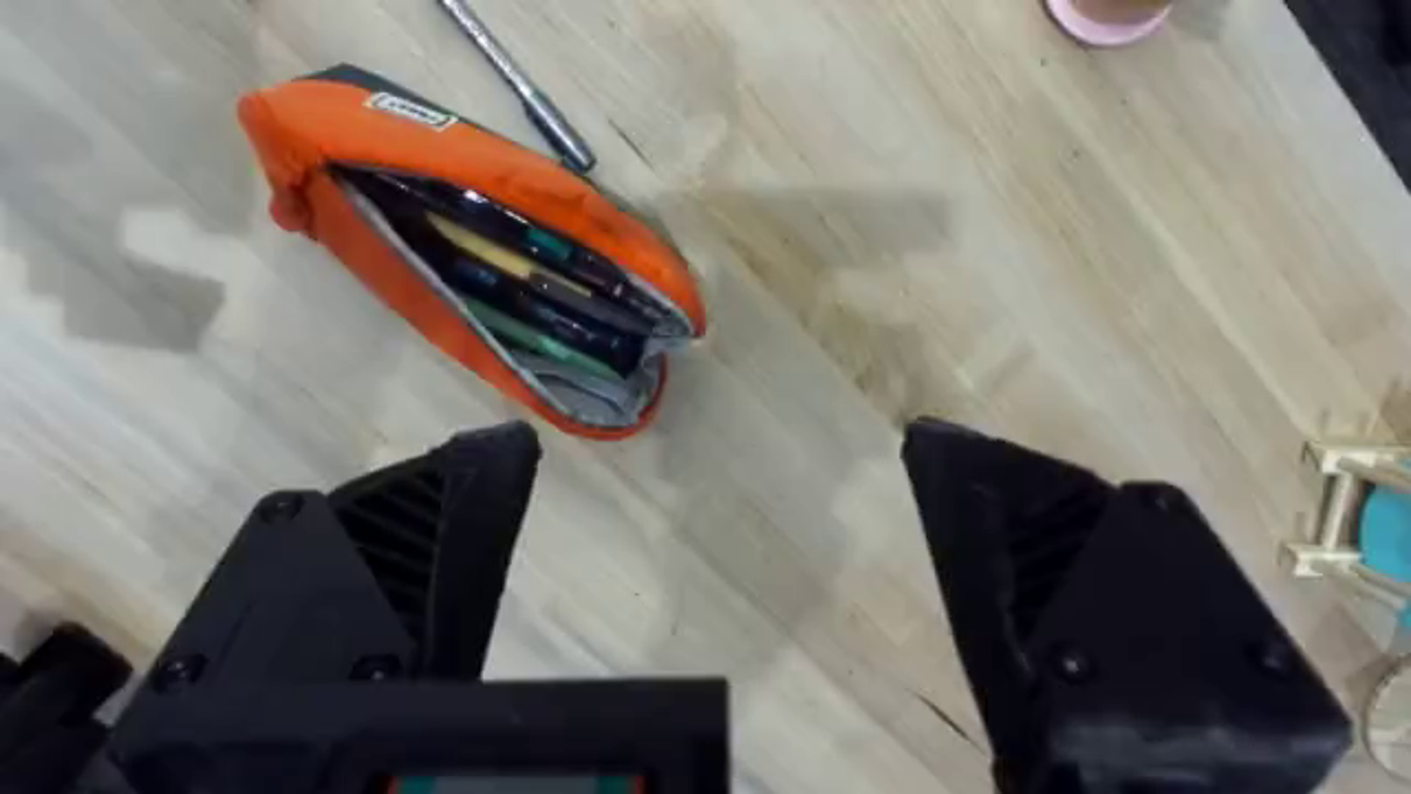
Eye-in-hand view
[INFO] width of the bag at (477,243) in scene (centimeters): 9.4
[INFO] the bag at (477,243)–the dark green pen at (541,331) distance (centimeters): 5.3
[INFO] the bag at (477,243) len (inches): 8.7
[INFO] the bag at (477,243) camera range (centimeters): 39.4
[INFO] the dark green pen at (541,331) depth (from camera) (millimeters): 411
